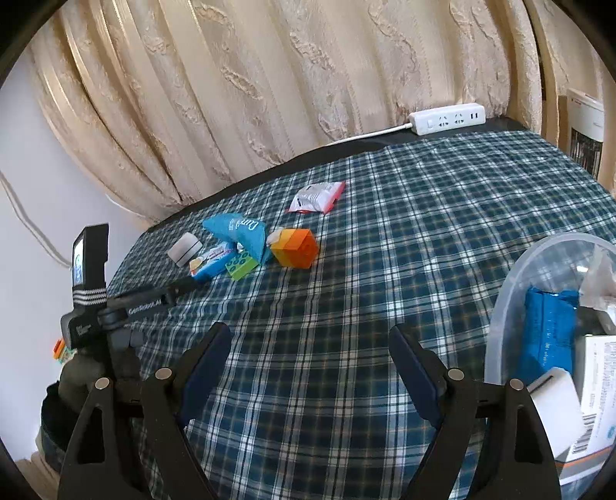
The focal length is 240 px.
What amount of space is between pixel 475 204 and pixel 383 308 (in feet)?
0.563

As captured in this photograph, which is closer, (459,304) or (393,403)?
(393,403)

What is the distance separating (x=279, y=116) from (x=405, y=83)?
10.85 inches

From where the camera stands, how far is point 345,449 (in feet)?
0.403

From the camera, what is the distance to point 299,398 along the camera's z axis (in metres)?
0.163

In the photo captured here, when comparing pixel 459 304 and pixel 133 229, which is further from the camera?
pixel 133 229

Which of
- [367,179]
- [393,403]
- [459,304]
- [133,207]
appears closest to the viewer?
[393,403]

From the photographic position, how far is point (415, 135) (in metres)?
0.396

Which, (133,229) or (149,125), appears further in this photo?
(133,229)

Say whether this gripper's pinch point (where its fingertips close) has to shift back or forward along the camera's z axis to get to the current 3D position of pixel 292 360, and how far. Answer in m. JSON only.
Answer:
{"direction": "forward", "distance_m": 0.060}

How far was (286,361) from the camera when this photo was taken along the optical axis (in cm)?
19.1

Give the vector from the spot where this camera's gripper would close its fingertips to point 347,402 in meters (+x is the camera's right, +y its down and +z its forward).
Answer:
(0.027, 0.067, 0.019)

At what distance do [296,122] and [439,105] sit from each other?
12.53 inches

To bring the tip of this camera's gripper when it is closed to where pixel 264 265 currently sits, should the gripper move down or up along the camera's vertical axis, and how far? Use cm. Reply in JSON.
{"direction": "up", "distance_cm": 3.0}

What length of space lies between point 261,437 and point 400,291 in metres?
0.171

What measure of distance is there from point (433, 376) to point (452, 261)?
15.6 centimetres

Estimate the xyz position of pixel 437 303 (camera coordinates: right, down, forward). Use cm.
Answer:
(10.5, 3.5, 17.2)

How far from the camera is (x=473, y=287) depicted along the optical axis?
0.164 meters

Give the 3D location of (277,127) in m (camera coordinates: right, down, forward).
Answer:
(-0.068, -0.288, 0.454)

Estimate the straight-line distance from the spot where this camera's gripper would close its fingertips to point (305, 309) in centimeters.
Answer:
9.5

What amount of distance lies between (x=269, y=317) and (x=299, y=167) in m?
0.352

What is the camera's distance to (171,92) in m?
0.349

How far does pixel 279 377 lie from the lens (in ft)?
0.600

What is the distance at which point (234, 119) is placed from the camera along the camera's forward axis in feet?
1.434

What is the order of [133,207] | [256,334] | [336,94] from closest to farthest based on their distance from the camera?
[256,334] → [336,94] → [133,207]

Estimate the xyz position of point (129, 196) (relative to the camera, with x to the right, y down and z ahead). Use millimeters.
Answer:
(-544, -194, 548)

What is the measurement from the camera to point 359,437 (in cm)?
12.6
